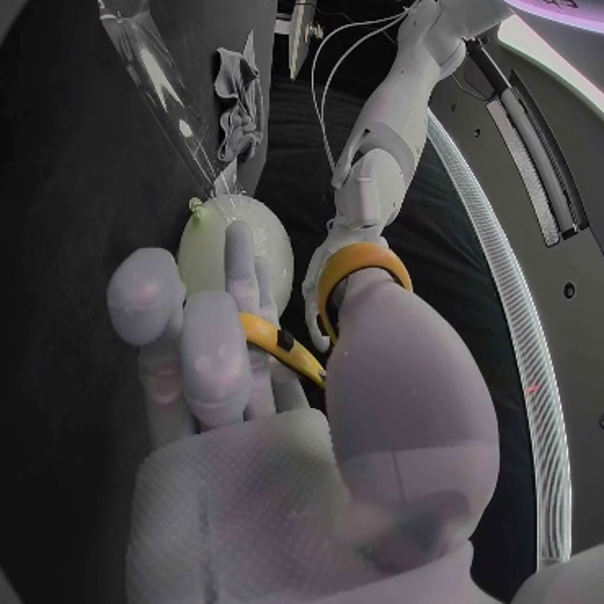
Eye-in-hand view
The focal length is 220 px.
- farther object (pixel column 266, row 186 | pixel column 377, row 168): Pixel column 266, row 186.
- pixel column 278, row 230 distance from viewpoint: 275 millimetres.
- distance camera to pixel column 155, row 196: 206 millimetres.
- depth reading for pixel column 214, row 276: 230 millimetres.
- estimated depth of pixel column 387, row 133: 258 millimetres.
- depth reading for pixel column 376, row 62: 1765 millimetres.
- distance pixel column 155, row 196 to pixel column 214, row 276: 102 millimetres.
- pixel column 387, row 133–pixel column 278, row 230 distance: 189 millimetres.
